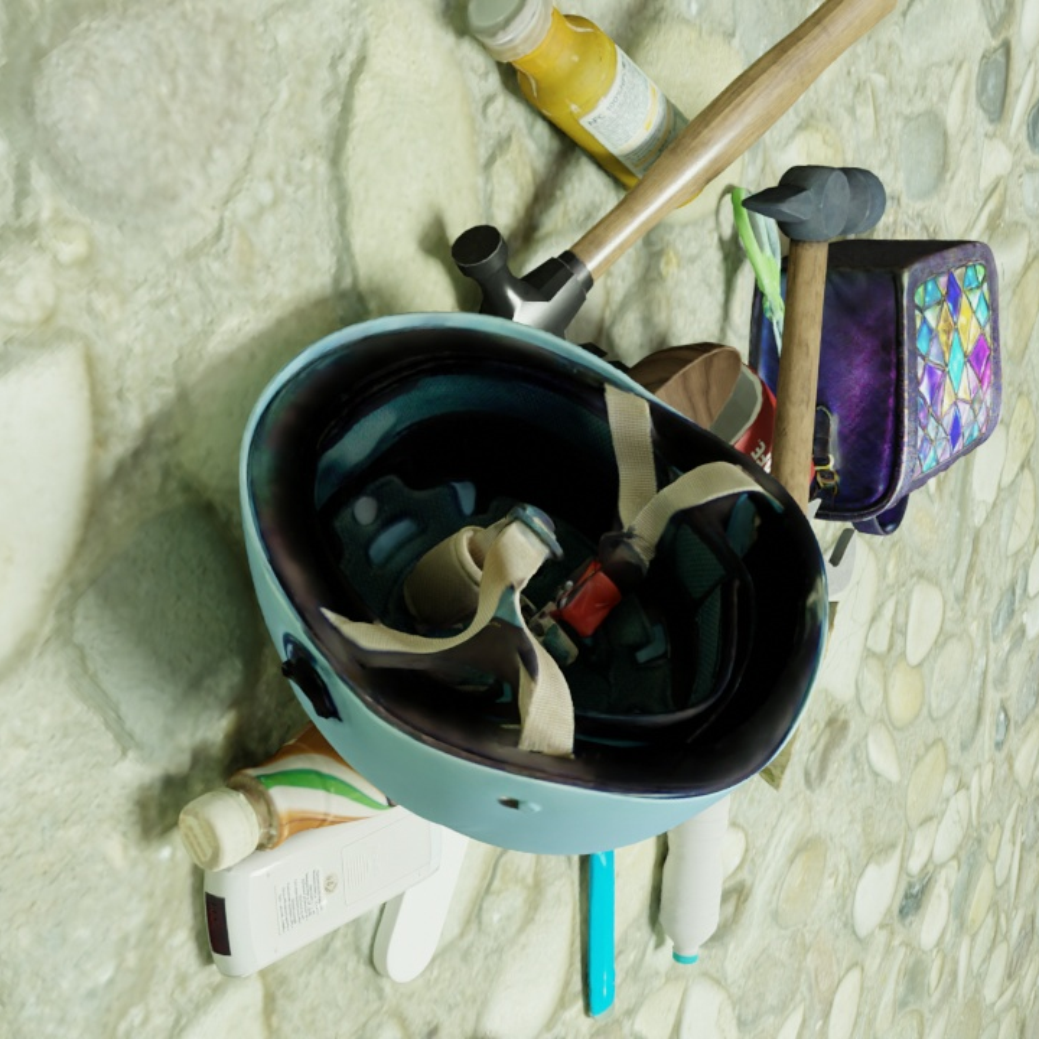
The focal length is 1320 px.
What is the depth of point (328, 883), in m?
0.646
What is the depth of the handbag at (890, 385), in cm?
100.3
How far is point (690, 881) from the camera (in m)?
0.949
